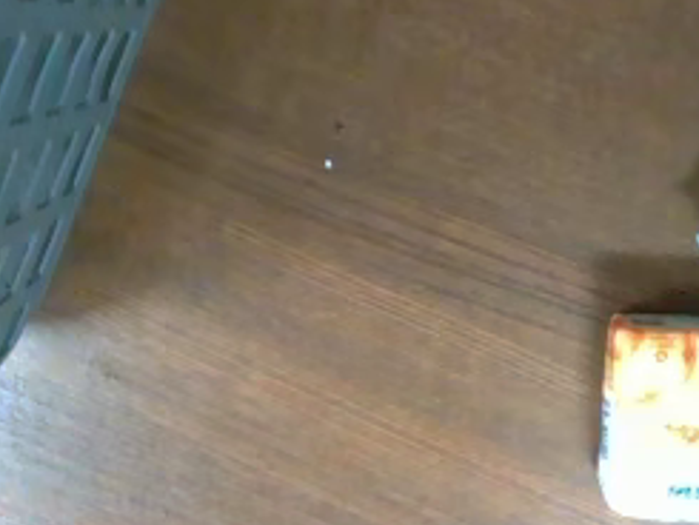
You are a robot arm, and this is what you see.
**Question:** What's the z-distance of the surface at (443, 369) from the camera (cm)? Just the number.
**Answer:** 38.3

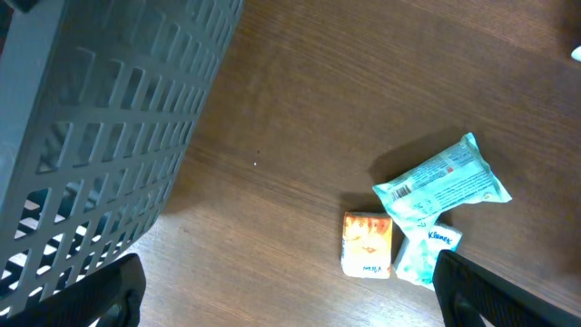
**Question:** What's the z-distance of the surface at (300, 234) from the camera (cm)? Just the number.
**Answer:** 37.8

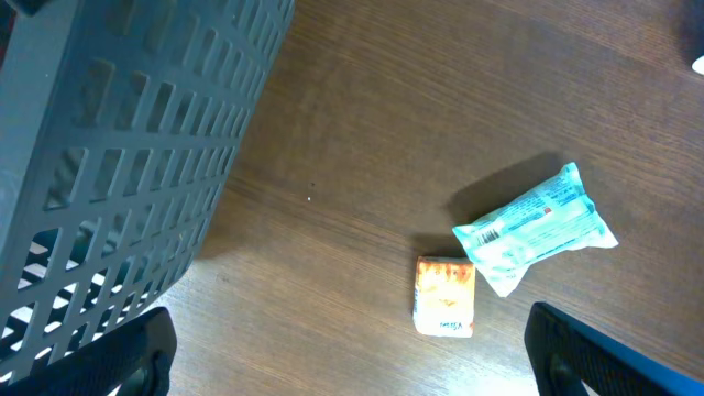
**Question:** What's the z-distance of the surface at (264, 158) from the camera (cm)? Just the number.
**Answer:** 37.3

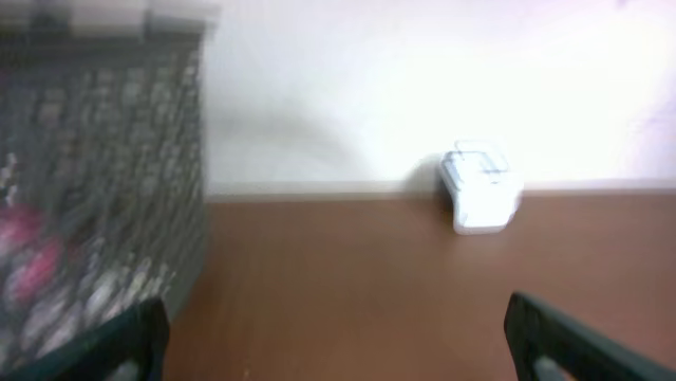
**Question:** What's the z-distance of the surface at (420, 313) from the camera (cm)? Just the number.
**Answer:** 35.2

